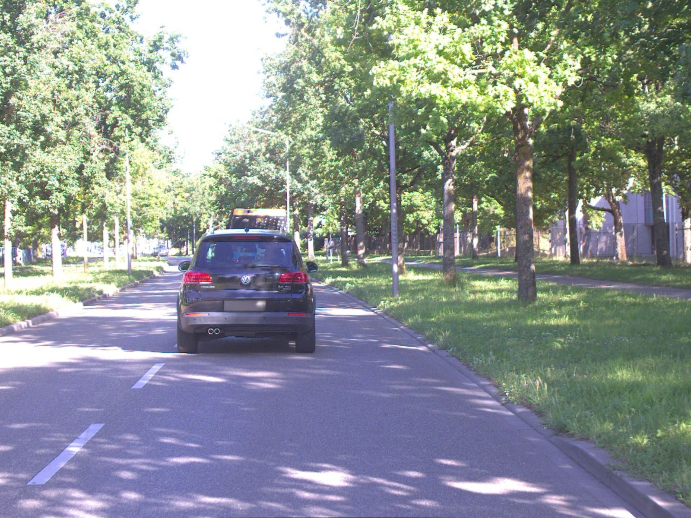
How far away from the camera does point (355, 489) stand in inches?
358

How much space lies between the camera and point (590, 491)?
914cm

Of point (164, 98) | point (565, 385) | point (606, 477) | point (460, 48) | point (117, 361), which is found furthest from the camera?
point (164, 98)

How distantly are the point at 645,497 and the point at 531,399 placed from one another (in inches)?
202

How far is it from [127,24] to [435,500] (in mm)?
50128

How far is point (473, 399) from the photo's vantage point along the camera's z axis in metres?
14.4

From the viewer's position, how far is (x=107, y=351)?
21.1 meters

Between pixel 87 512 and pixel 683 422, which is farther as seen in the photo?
pixel 683 422

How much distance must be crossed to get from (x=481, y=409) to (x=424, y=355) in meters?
6.21

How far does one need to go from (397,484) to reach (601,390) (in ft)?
13.3

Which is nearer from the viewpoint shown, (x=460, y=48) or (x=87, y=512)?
(x=87, y=512)

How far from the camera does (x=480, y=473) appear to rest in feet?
32.3

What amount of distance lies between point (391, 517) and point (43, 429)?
15.6ft

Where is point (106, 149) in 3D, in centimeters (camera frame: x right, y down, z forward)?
(-886, -404, 5489)

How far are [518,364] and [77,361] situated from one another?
624 centimetres

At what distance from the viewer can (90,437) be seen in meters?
11.6

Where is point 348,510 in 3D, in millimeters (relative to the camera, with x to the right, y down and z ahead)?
(16, 1429, 8448)

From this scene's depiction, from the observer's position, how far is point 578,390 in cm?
1351

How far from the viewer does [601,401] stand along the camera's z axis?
40.6ft

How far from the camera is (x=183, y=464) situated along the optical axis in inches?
397

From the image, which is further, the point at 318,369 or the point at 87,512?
the point at 318,369

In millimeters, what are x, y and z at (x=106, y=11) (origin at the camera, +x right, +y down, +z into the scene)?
(-8767, -8997, 54086)

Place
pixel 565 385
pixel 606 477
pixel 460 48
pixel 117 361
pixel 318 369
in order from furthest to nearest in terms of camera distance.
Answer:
pixel 460 48
pixel 117 361
pixel 318 369
pixel 565 385
pixel 606 477
